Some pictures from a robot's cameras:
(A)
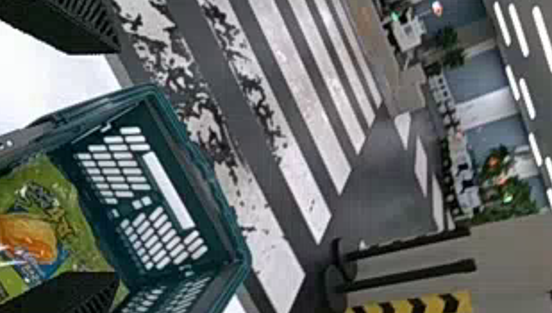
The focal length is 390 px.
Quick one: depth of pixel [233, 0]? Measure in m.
~2.68 metres
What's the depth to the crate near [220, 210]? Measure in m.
~0.37 metres
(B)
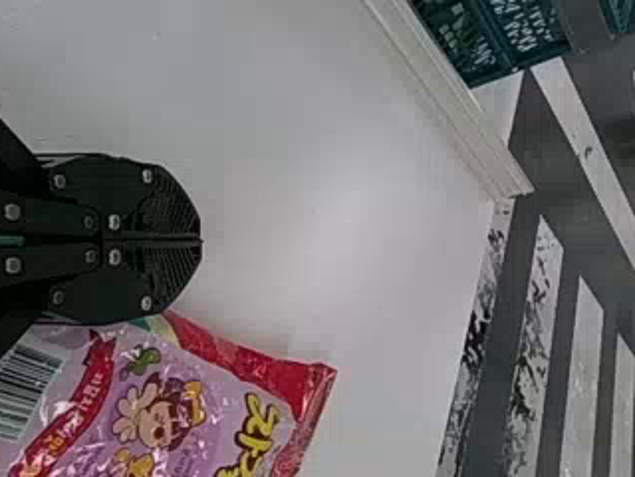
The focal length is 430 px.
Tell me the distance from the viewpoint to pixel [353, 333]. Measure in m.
~0.33 metres
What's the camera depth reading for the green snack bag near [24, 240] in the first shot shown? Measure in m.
~0.32 metres
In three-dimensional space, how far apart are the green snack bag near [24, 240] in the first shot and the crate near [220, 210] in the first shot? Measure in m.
~0.17 metres
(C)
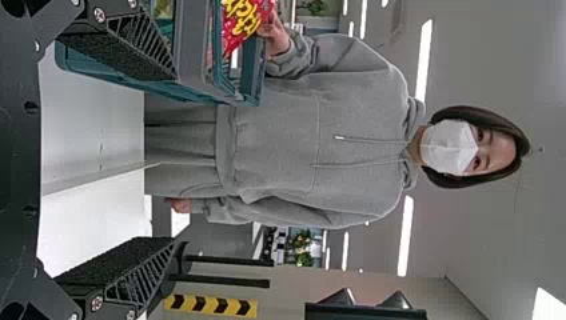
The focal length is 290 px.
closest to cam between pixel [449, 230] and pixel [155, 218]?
Pixel [155, 218]
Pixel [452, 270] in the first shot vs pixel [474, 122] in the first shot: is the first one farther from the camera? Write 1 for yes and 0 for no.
0
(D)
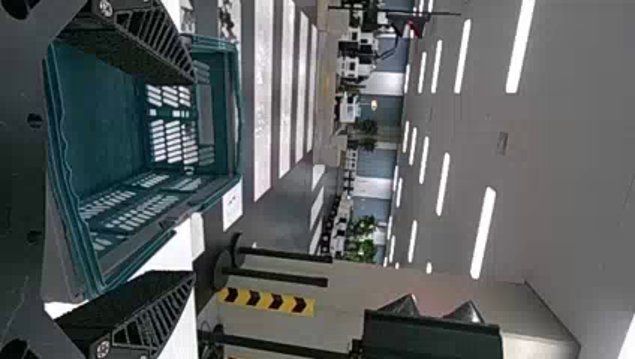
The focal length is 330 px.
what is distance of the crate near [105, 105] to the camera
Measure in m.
~0.43 metres
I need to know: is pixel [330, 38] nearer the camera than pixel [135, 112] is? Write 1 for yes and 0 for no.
0
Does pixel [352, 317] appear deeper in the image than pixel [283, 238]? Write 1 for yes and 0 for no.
0
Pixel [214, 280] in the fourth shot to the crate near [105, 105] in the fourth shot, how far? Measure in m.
~2.33 metres
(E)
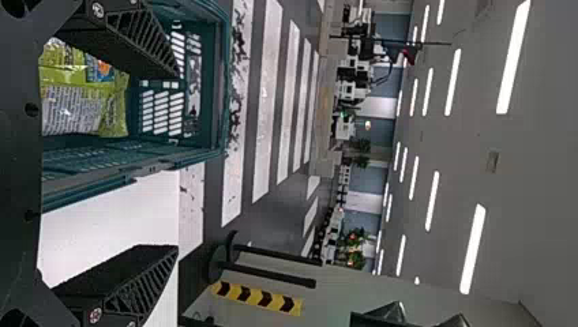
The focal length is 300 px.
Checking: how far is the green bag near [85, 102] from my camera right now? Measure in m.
~0.35 metres
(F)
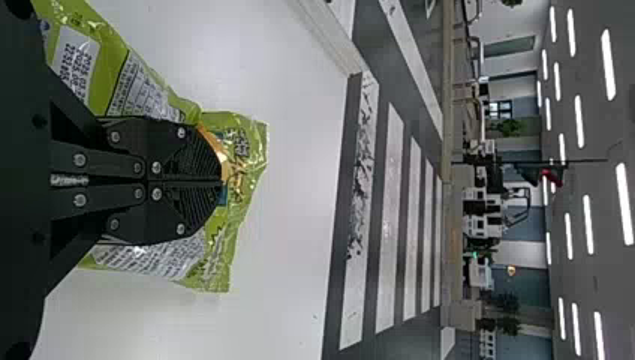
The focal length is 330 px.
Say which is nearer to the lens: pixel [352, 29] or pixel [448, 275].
Pixel [352, 29]
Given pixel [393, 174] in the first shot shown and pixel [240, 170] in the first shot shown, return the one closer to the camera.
Pixel [240, 170] in the first shot shown
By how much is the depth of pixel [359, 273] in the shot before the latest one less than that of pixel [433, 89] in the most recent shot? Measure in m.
2.66 metres
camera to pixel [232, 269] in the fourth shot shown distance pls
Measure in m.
~2.59 metres
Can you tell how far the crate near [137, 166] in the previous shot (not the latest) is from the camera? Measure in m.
~0.30 metres
